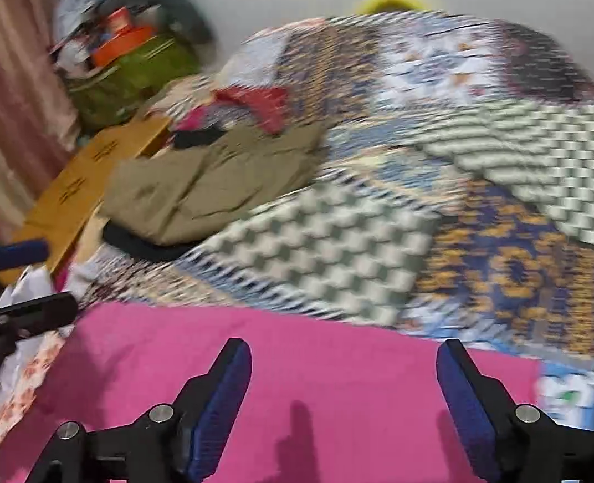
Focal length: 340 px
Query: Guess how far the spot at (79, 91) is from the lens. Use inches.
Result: 54.6 inches
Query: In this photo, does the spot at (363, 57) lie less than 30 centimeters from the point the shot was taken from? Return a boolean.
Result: false
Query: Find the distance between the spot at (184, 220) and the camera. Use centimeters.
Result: 41.0 centimeters
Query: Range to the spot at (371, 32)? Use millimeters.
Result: 555 millimeters
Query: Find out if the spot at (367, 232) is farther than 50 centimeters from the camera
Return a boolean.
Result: false
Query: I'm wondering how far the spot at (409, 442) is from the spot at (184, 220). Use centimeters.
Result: 35.1 centimeters
